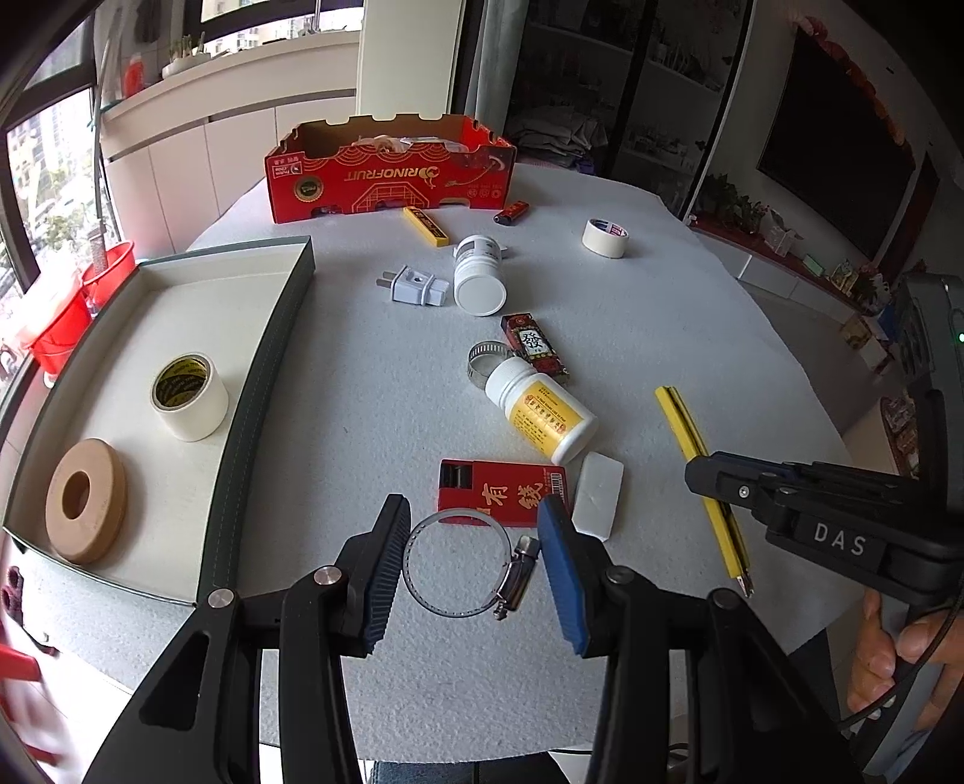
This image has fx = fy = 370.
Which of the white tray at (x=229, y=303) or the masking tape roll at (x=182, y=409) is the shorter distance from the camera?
the masking tape roll
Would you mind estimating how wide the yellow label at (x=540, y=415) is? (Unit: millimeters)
approximately 32 mm
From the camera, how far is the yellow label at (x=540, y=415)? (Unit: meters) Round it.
approximately 0.19 m
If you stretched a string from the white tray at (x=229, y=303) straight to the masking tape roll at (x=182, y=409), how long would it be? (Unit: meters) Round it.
approximately 0.14 m
